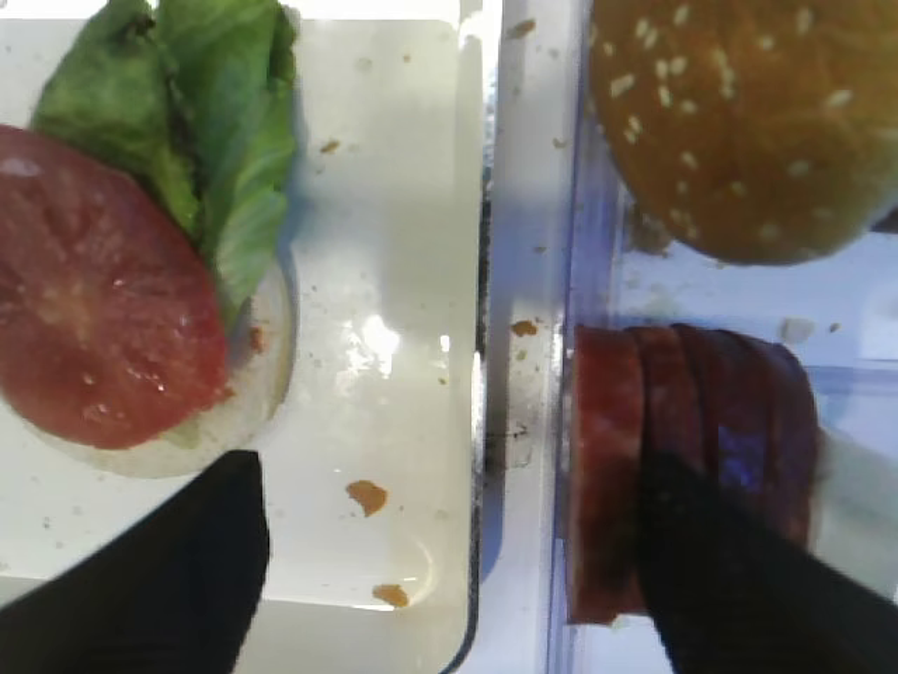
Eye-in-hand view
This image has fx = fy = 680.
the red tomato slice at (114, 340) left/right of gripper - left
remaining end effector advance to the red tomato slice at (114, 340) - 0.047 metres
